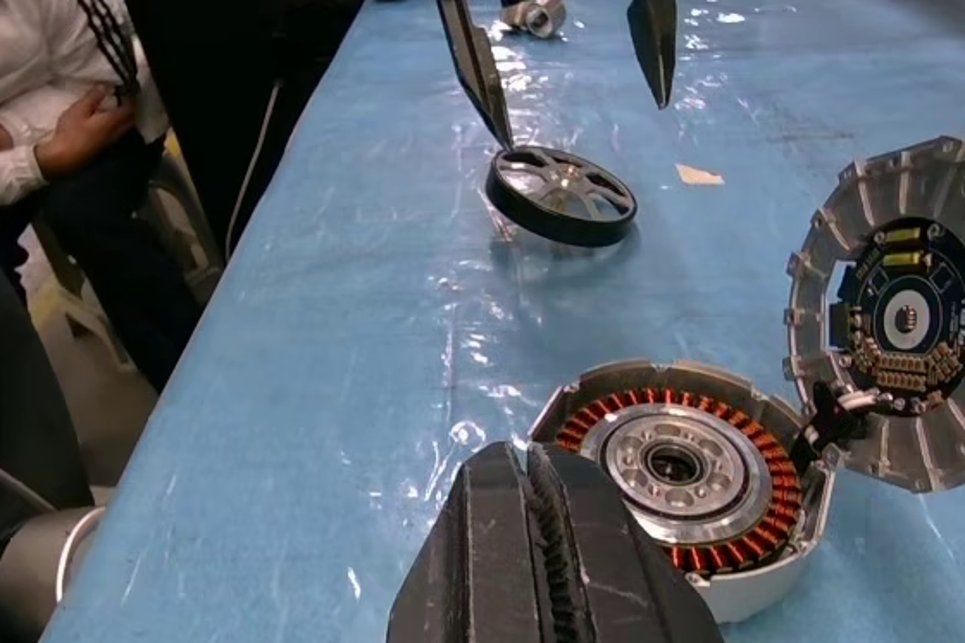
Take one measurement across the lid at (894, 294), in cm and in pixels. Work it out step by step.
Real size ≈ 8.8 cm
Endpoints: (894, 152), (894, 483)
Size in pixels = 483 - 152 = 331 px
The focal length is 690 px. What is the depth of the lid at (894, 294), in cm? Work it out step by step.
Depth = focal length · real size / size in pixels = 690 · 8.8 / 331 = 18.3 cm
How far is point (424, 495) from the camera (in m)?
0.241
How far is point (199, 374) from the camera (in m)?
0.298
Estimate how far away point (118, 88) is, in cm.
105.7
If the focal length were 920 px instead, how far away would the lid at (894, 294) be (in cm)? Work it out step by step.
Depth = focal length · real size / size in pixels = 920 · 8.8 / 331 = 24.5 cm
